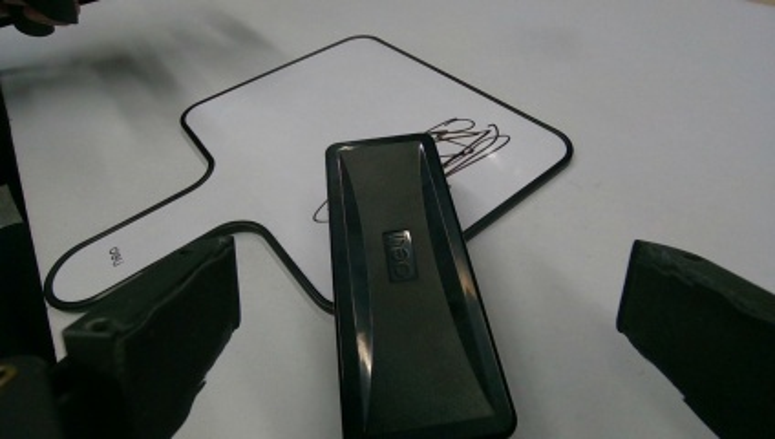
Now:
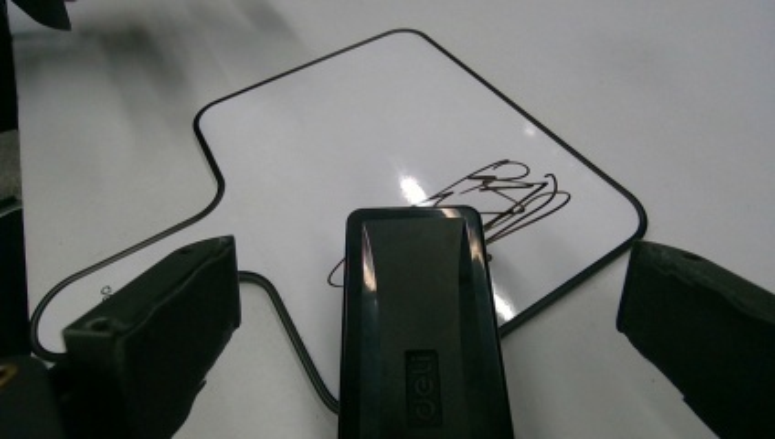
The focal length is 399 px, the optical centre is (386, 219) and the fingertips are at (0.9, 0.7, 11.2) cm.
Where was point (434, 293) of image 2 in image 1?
[402, 193]
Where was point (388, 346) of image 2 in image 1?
[368, 231]
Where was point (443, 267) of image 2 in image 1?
[407, 176]
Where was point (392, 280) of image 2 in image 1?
[366, 190]
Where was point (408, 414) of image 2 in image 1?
[389, 273]
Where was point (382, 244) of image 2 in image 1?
[356, 166]
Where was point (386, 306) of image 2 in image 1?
[364, 206]
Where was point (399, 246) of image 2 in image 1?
[370, 166]
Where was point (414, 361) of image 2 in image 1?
[391, 238]
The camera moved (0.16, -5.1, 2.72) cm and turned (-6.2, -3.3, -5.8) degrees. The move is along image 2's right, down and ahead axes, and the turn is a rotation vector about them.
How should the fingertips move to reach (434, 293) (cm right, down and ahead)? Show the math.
Same point in image 1: (402, 193)
Lens distortion: small
Without the rotation = (402, 193) rotated by (6.2, 3.3, 5.8) degrees = (430, 152)
Parallax in y = 152 - 293 = -141 px
Pixels from centre = 152 - 219 = -67 px
Depth = (focal length * move down - pixels from centre * move ahead) / parallax = (399 * (-5.1) - (-67) * 2.72) / (-141) = (-2034.9 - (-182.24)) / (-141) = -1852.66 / (-141) = 13.1 cm
Right of the camera = (x - centre x) * depth / focal length = (434 - 386) * 13.1 / 399 = 1.6 cm
Down from the camera = (y - centre y) * depth / focal length = (293 - 219) * 13.1 / 399 = 2.4 cm
Offset = (right, down, depth) - fingertips = (1.6, 2.4, 13.1) - (0.9, 0.7, 11.2) = (0.7, 1.7, 1.9) cm
Between the fingers? no
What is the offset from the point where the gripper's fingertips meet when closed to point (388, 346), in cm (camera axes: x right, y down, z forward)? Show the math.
Same point in image 1: (368, 231)
Lens distortion: small
Without the rotation = (368, 231) rotated by (6.2, 3.3, 5.8) degrees = (392, 187)
Parallax in y = 187 - 346 = -159 px
Pixels from centre = 187 - 219 = -32 px
Depth = (focal length * move down - pixels from centre * move ahead) / parallax = (399 * (-5.1) - (-32) * 2.72) / (-159) = (-2034.9 - (-87.04)) / (-159) = -1947.86 / (-159) = 12.3 cm
Right of the camera = (x - centre x) * depth / focal length = (388 - 386) * 12.3 / 399 = 0.1 cm
Down from the camera = (y - centre y) * depth / focal length = (346 - 219) * 12.3 / 399 = 3.9 cm
Offset = (right, down, depth) - fingertips = (0.1, 3.9, 12.3) - (0.9, 0.7, 11.2) = (-0.8, 3.2, 1.1) cm
Between the fingers? no
